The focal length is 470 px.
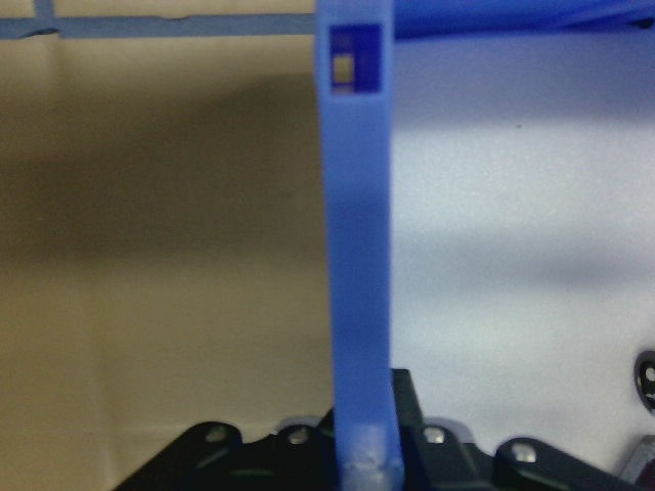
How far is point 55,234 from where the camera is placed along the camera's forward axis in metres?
0.258

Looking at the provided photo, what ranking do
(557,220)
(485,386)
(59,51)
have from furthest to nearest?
(485,386), (557,220), (59,51)

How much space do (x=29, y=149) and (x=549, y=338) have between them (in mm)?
311

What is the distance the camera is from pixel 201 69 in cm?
23.9

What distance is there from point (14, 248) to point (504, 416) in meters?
0.306

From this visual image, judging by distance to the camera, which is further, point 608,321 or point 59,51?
point 608,321

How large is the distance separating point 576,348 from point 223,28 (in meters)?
0.272

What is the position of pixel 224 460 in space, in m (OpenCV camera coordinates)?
(-0.024, 0.047, 0.104)

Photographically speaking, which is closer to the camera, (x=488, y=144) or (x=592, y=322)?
(x=488, y=144)

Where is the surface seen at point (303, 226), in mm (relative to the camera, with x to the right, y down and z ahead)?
(-16, -11, 264)

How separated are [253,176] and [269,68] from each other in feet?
0.184

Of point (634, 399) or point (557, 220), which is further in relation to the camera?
point (634, 399)

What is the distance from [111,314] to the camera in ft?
0.895

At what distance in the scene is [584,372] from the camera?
0.295 metres

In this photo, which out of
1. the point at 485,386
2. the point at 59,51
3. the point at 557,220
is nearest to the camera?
the point at 59,51

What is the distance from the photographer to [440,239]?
0.879ft

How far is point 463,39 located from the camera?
0.787 ft

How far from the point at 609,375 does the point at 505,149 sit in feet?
0.527

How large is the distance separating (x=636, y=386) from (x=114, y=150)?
0.339 metres

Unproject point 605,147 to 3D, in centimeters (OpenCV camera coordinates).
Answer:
(14.9, -5.4, 25.8)

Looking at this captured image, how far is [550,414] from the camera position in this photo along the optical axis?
11.89 inches

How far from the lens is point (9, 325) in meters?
0.271

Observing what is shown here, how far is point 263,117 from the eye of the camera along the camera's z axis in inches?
9.72
